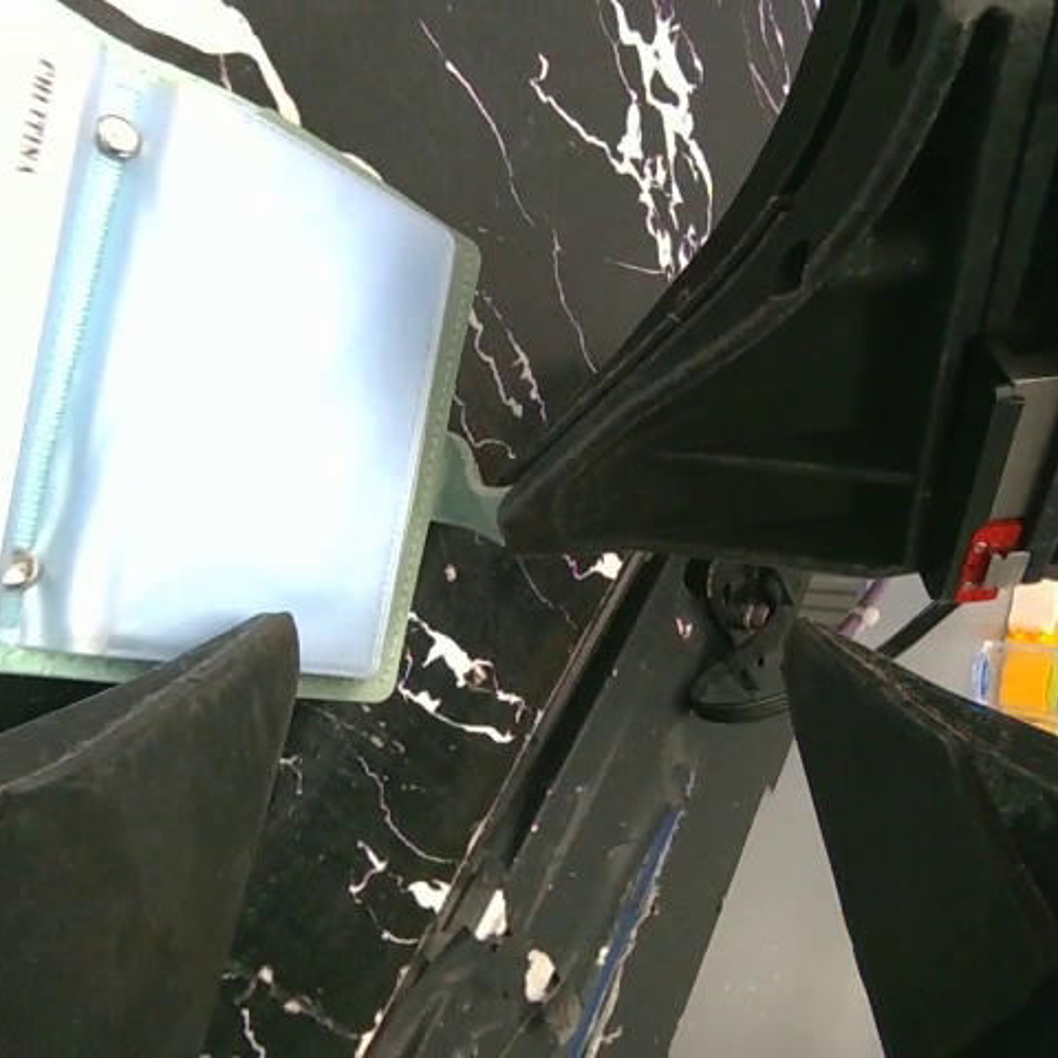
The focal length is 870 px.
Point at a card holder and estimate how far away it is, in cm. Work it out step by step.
Pixel: (230, 461)
Endpoints: (111, 678), (337, 154)
Span in pixels = sqrt((337 - 111)^2 + (678 - 154)^2) = 571 px
True span: about 10.1 cm
Distance from the camera = focal length * true span / span in pixels = 870 * 10.1 / 571 = 15.4 cm
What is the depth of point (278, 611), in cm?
15.6
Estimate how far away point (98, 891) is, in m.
0.084
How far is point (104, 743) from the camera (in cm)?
8.7
